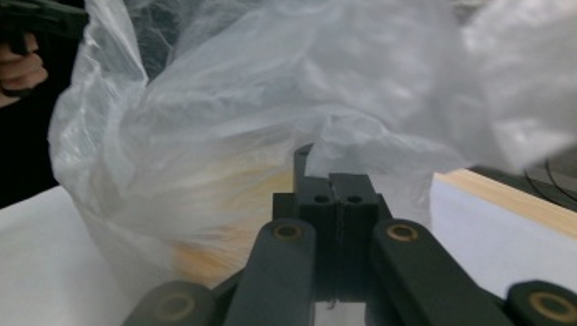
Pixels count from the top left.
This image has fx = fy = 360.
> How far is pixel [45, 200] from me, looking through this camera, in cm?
Somewhere near 55.4 centimetres.
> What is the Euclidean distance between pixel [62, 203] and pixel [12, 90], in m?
0.214 metres or so.
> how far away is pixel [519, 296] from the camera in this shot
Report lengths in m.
It's 0.059 metres away.
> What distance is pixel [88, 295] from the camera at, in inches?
15.2 inches from the camera.
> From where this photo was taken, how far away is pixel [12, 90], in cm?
I'd estimate 38.1 centimetres.
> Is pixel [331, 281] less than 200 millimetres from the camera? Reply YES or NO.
YES
